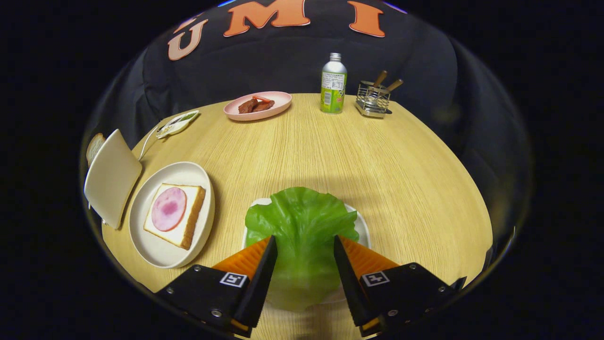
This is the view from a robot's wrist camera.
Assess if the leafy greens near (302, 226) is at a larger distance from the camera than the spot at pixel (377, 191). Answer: No
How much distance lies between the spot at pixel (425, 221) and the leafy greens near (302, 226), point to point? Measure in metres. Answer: 0.182 m
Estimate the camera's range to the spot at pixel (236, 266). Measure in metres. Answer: 0.083 m
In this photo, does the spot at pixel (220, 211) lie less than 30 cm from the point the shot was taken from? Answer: Yes
